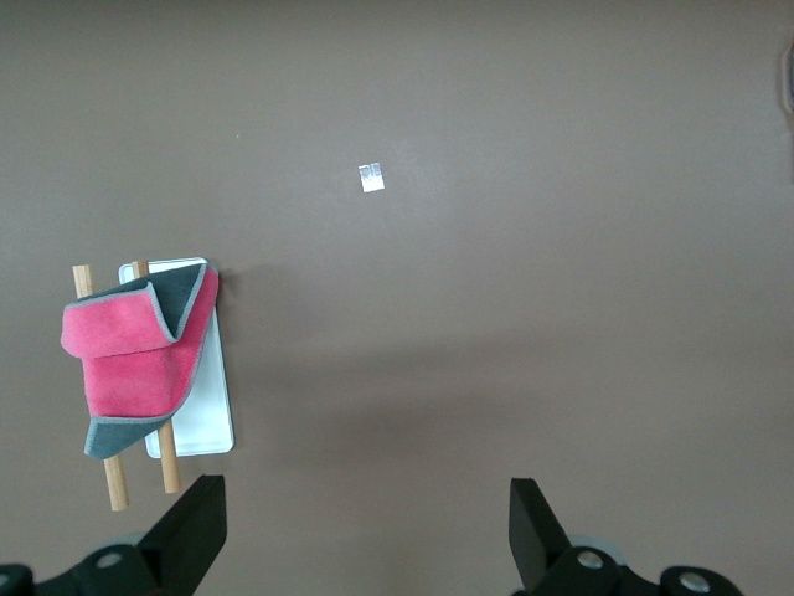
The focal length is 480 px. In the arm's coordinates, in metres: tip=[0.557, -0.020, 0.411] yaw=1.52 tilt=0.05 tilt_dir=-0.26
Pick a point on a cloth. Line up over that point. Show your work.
Cloth: at (137, 334)
Spot straight below the gripper: (396, 306)
Gap right in the image ≈ -0.241 m
Gap up in the image ≈ -0.002 m
Image right, in the arm's axes = (cos(yaw), sin(yaw)) = (cos(1.52), sin(1.52)) = (0.051, 0.999)
Image up, in the arm's axes = (-sin(yaw), cos(yaw)) = (-0.999, 0.051)
Move = gap right × image right + gap up × image up = -0.241 × (0.051, 0.999) + (-0.002) × (-0.999, 0.051) = (-0.010, -0.241) m
Goal = tip + move = (0.557, -0.020) + (-0.010, -0.241) = (0.547, -0.261) m
Distance to move = √((-0.010)² + (-0.241)²) = 0.241 m
Lined up before moving (within 0.02 m)? 0.241 ≥ 0.02, so no
